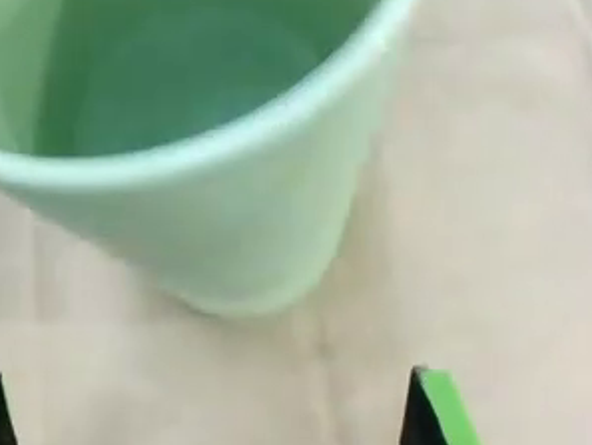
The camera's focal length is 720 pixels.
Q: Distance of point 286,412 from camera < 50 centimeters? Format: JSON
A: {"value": true}
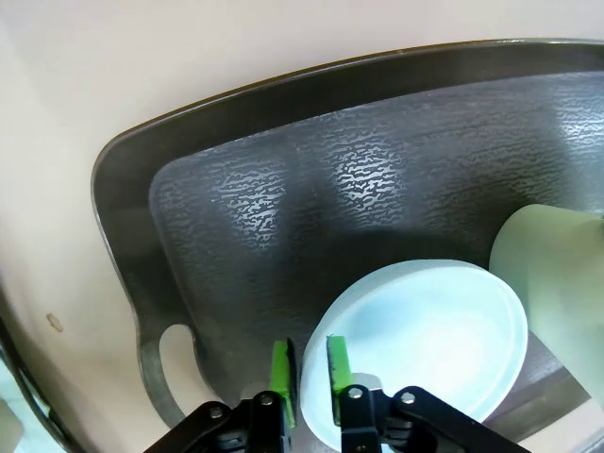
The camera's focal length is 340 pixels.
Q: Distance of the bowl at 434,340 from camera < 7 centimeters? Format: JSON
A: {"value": false}
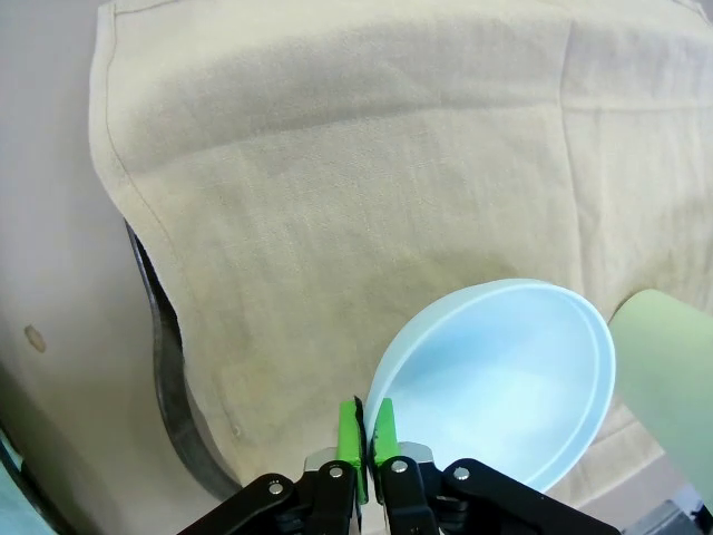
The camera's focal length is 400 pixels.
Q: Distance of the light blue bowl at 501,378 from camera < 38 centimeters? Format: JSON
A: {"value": true}
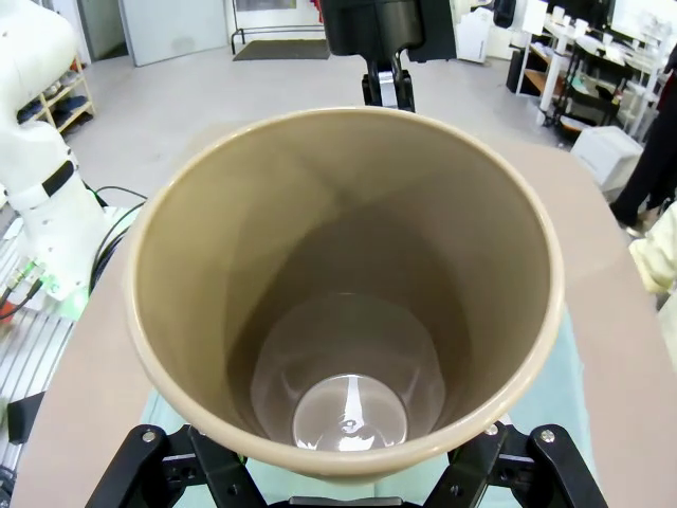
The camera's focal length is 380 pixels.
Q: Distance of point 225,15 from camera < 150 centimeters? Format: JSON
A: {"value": false}
